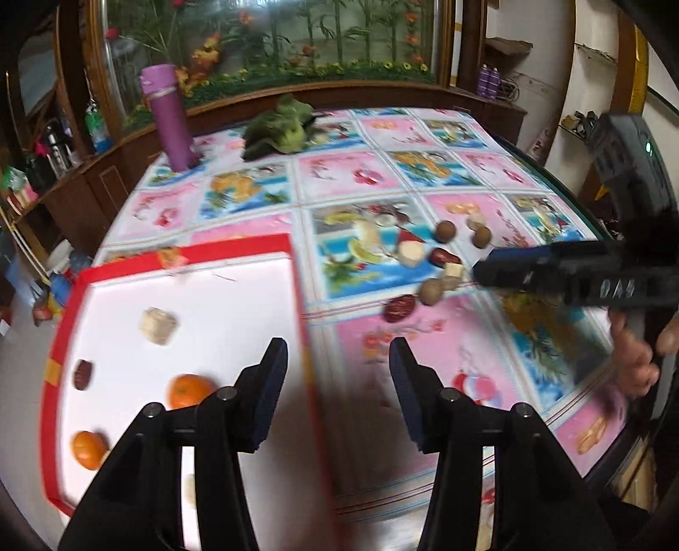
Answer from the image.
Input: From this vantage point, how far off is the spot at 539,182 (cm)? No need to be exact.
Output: 36 centimetres
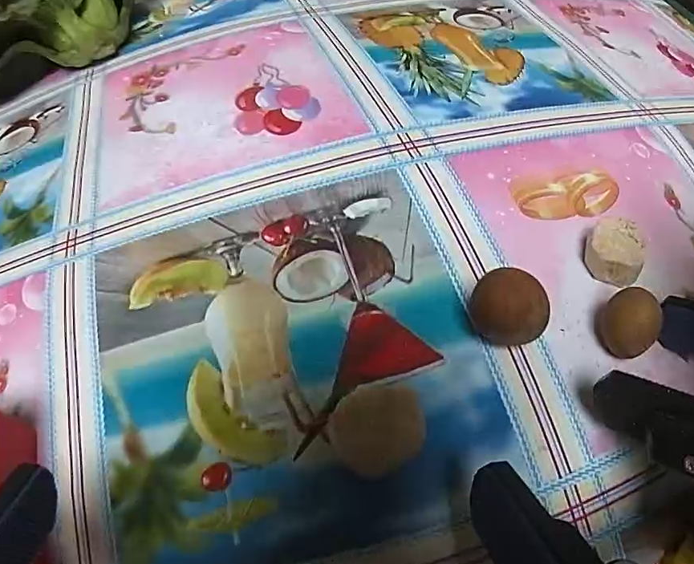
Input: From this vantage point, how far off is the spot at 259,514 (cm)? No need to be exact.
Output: 12 centimetres
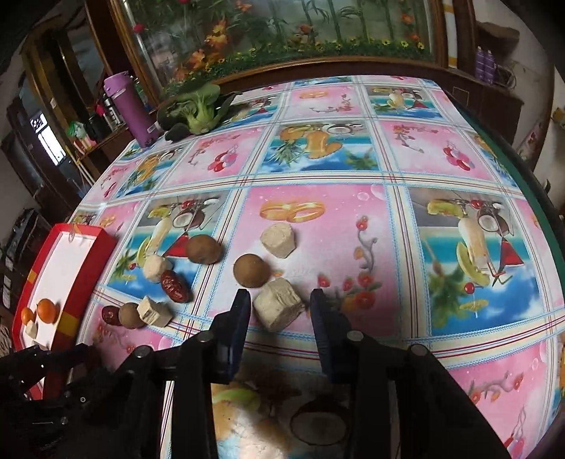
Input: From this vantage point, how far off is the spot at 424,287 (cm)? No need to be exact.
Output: 11 centimetres
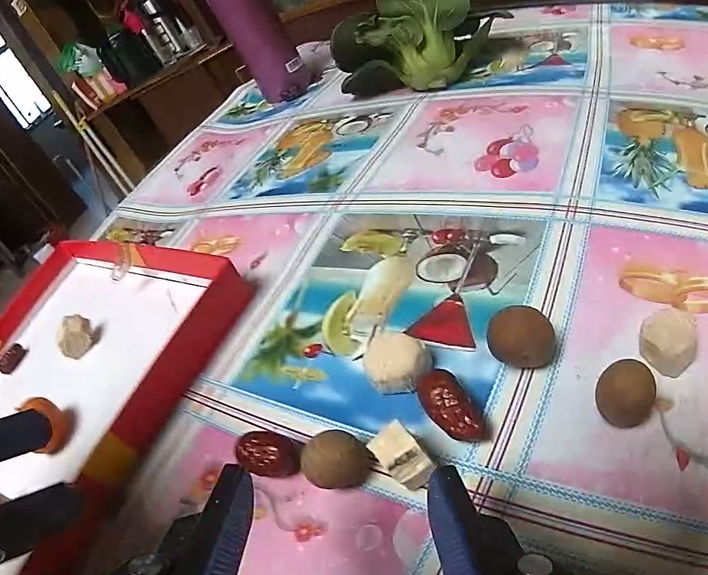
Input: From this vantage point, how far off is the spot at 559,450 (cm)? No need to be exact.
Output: 14 centimetres
